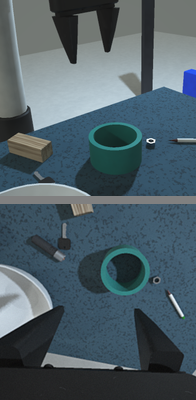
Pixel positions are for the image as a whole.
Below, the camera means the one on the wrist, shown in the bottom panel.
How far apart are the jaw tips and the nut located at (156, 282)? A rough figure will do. Roughly 22 cm.
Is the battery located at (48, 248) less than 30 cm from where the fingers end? yes
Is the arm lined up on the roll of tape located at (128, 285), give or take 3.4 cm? no
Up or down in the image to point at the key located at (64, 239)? Up, in its own frame.
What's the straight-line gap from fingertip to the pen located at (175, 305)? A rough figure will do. I'd put it at 27 cm.
